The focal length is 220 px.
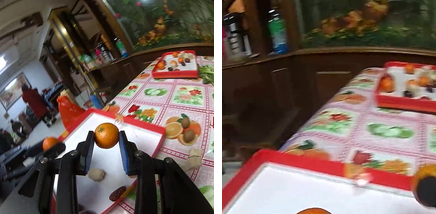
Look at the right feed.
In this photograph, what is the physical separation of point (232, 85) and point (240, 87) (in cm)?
7.1

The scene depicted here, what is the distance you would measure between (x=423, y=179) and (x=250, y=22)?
1.638m

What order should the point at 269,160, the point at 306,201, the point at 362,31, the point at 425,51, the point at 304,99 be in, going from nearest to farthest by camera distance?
the point at 306,201, the point at 269,160, the point at 425,51, the point at 362,31, the point at 304,99

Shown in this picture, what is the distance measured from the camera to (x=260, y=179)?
28.5cm

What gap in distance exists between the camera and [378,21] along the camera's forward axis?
1314mm

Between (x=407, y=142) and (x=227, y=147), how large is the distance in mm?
1560

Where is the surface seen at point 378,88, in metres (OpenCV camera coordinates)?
(0.118, -0.048, 0.536)

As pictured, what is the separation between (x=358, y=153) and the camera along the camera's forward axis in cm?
34.4

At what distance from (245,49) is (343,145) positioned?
1541mm

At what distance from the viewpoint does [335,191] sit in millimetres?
261

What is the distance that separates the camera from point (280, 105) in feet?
5.163

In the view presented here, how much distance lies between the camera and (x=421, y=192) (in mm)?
126

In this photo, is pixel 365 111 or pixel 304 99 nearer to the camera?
pixel 365 111

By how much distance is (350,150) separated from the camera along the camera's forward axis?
1.159ft

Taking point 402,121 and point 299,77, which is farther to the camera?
point 299,77

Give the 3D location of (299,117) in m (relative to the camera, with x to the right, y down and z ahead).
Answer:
(-0.170, 0.059, 1.309)

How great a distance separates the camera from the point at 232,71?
4.894 ft

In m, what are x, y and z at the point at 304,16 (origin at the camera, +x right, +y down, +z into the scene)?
(-0.153, -0.629, 1.451)

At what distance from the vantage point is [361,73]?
737mm

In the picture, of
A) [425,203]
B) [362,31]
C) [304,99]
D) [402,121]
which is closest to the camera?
[425,203]

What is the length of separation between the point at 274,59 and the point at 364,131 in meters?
1.186

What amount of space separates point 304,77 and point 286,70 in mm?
128
